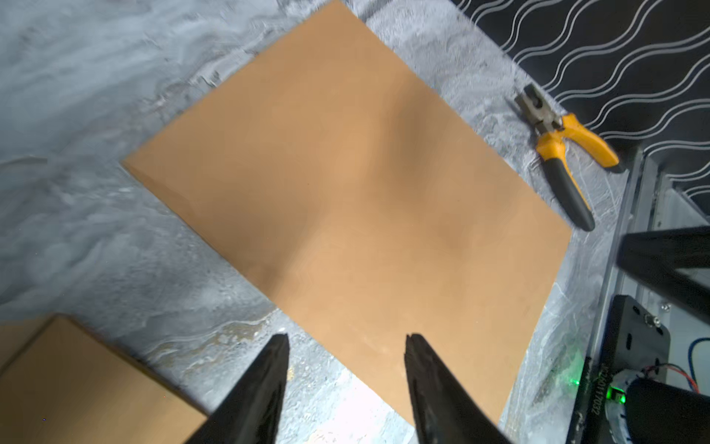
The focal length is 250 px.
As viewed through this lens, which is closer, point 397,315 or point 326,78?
point 397,315

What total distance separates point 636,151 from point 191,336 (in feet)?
1.775

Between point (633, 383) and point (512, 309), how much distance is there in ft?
0.403

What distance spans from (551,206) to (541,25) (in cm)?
22.3

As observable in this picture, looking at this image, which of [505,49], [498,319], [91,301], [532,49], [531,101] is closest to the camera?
[91,301]

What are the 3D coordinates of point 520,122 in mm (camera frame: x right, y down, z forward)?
(196, -94, 284)

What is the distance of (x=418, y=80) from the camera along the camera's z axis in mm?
256

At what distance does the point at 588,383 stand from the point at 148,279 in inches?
14.93

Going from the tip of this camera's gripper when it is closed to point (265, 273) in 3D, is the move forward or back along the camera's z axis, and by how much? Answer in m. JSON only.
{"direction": "forward", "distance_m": 0.082}

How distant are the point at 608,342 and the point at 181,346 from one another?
377mm

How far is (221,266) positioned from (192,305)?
1.11 inches

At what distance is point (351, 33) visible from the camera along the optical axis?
246mm

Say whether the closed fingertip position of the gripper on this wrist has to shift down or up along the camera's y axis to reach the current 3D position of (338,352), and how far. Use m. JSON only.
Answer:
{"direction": "down", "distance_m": 0.046}

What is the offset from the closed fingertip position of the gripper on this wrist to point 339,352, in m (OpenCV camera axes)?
(-0.008, 0.046, 0.085)

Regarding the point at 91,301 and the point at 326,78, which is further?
the point at 326,78

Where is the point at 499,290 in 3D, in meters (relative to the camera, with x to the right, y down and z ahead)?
(0.138, 0.069, 0.228)

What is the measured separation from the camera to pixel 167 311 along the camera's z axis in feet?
0.519

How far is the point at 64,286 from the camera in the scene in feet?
0.483

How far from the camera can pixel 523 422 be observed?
208 mm

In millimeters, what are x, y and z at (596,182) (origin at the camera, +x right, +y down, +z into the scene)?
(296, -31, 297)

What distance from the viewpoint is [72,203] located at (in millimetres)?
157

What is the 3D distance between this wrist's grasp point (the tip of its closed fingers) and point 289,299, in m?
0.094

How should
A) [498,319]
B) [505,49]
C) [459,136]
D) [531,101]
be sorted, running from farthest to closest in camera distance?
[505,49], [531,101], [459,136], [498,319]

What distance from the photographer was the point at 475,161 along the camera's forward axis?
9.90 inches

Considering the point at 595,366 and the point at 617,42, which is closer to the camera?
the point at 595,366

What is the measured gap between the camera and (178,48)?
19.7 cm

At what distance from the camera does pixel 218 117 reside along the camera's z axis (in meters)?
0.193
